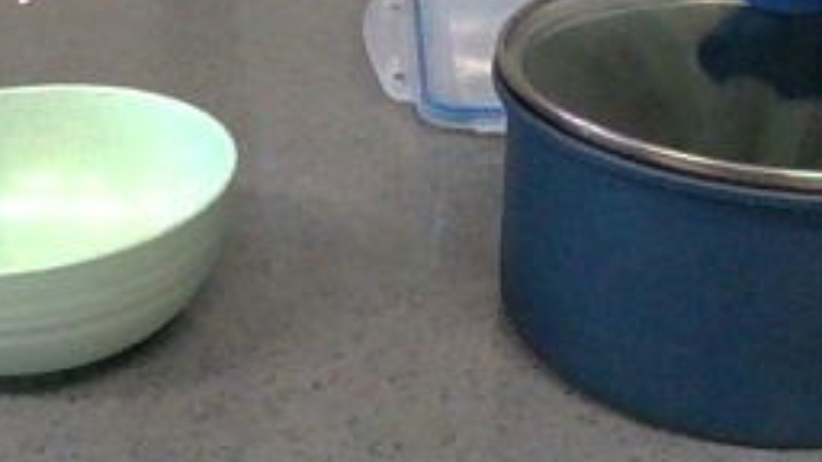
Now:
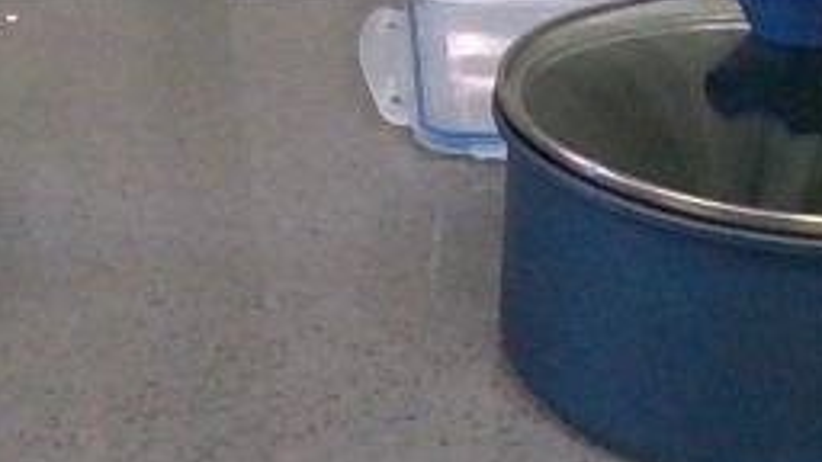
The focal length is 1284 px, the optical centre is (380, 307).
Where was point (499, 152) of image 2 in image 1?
[499, 124]
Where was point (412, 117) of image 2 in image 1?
[415, 93]
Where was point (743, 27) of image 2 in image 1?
[736, 0]
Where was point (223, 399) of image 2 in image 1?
[231, 357]
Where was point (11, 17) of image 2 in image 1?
out of view
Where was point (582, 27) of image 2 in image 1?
out of view
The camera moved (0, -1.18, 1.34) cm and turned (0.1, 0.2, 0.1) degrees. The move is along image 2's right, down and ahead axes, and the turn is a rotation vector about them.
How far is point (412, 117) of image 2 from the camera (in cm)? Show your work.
In image 1: (415, 93)
Lens distortion: small
Corrected for the turn = (415, 93) rotated by (-0.1, -0.2, -0.1) degrees = (410, 95)
Parallax in y = 95 - 117 = -22 px
Pixels from centre = 95 - 307 = -212 px
Depth = (focal length * move down - pixels from centre * move ahead) / parallax = (1284 * (-1.18) - (-212) * 1.34) / (-22) = (-1515.12 - (-284.08)) / (-22) = -1231.04 / (-22) = 56.0 cm
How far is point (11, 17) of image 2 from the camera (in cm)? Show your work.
In image 1: out of view, so can't triangulate
Depth by eye: about 70.4 cm
